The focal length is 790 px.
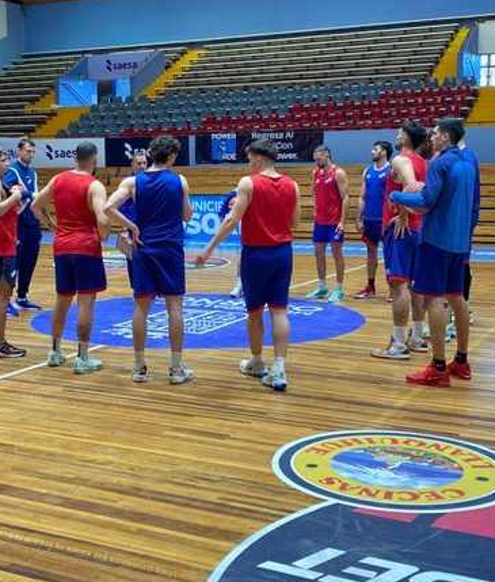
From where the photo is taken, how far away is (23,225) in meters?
8.17

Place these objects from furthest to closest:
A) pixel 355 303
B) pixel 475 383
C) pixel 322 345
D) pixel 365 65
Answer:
1. pixel 365 65
2. pixel 355 303
3. pixel 322 345
4. pixel 475 383

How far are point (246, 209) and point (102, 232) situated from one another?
1.02 meters

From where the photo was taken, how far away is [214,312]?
8.29 m

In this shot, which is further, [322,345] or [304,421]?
[322,345]

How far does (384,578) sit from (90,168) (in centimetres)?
356

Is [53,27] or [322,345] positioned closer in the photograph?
[322,345]

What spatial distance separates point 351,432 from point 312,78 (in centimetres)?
1848

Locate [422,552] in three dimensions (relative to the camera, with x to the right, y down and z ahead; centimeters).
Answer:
(65, 98, 308)

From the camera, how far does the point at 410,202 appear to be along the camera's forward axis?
5150mm

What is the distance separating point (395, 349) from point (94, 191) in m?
2.62

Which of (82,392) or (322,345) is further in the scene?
(322,345)

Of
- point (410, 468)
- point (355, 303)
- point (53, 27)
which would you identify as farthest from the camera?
point (53, 27)

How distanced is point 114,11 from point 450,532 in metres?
25.2

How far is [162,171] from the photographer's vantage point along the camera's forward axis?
5.24m

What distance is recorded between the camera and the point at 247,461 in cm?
401

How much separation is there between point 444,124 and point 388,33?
1868cm

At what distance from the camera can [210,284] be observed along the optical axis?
33.9 feet

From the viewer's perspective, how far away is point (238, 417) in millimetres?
4755

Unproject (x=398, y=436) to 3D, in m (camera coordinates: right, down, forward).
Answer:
(0.82, 0.79, 4.43)

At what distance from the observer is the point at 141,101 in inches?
875

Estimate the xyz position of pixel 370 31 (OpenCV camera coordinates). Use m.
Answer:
(3.61, -7.57, 22.91)

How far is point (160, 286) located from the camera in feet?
17.5
